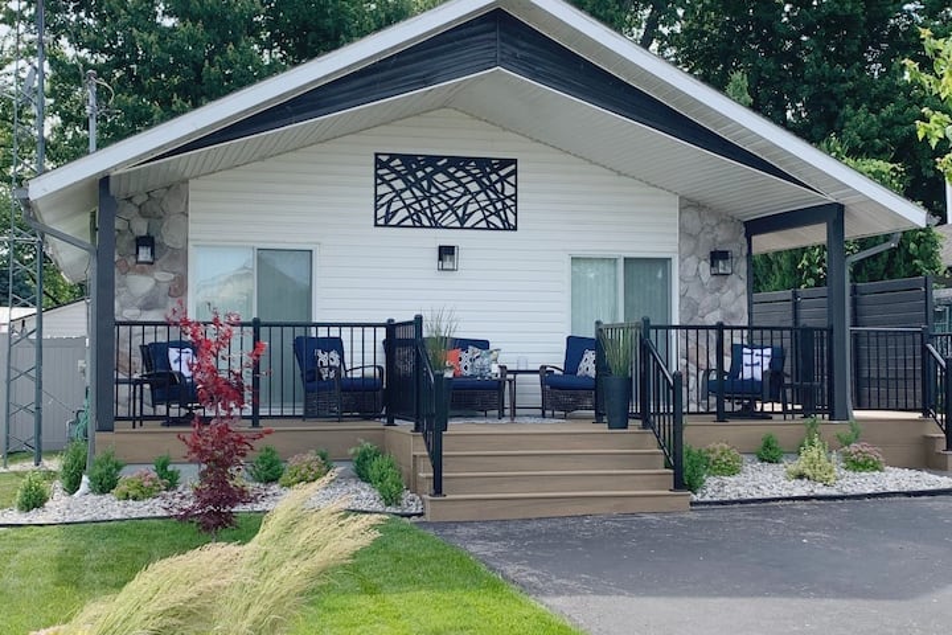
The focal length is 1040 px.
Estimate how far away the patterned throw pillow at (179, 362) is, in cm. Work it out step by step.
Endpoints: (187, 347), (187, 377)
Physical span ≈ 27.7 cm
Apparent span = 377 - 347 = 30 px
Distance from the camera = focal length * physical span / apparent span = 1040 * 27.7 / 30 = 960.3 cm
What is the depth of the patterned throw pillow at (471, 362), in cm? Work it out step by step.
Endpoints: (473, 346), (464, 376)
Physical span ≈ 31.8 cm
Apparent span = sqrt((473 - 464)^2 + (376 - 346)^2) = 31 px
Distance from the camera = focal length * physical span / apparent span = 1040 * 31.8 / 31 = 1066.8 cm
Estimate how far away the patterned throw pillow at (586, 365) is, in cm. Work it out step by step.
Endpoints: (589, 349), (586, 377)
Physical span ≈ 28.5 cm
Apparent span = sqrt((589 - 586)^2 + (377 - 349)^2) = 28 px
Distance from the camera = focal length * physical span / apparent span = 1040 * 28.5 / 28 = 1058.6 cm
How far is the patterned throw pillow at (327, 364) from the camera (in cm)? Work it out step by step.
Endpoints: (325, 350), (325, 380)
Physical span ≈ 29.1 cm
Apparent span = 380 - 350 = 30 px
Distance from the camera = focal length * physical span / apparent span = 1040 * 29.1 / 30 = 1008.8 cm
